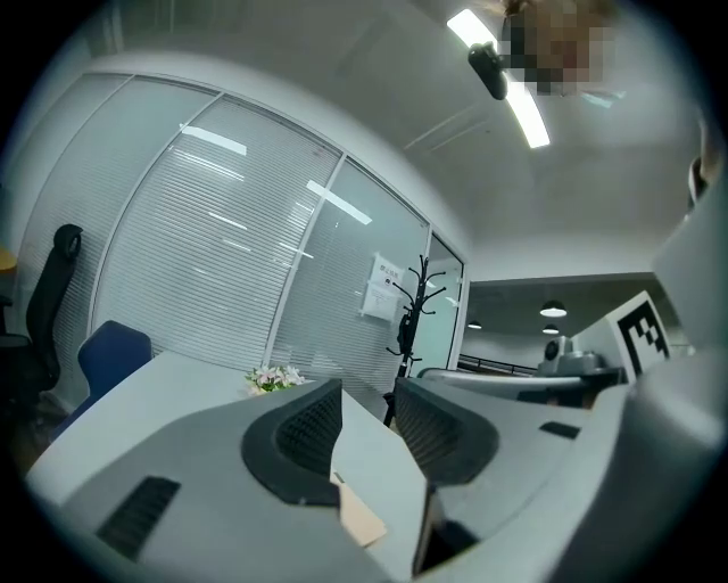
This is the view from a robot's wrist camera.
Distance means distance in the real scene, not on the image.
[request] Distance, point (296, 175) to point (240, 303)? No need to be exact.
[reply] About 84 centimetres.
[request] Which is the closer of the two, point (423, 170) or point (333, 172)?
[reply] Looks like point (333, 172).
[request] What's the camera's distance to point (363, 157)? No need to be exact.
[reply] The depth is 124 centimetres.
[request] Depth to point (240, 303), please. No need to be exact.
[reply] Approximately 76 centimetres.
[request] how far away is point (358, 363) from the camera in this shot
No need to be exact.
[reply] Close to 115 centimetres.
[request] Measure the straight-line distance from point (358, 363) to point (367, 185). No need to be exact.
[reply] Roughly 138 centimetres.
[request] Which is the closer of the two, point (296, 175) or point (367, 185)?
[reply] Closer: point (296, 175)
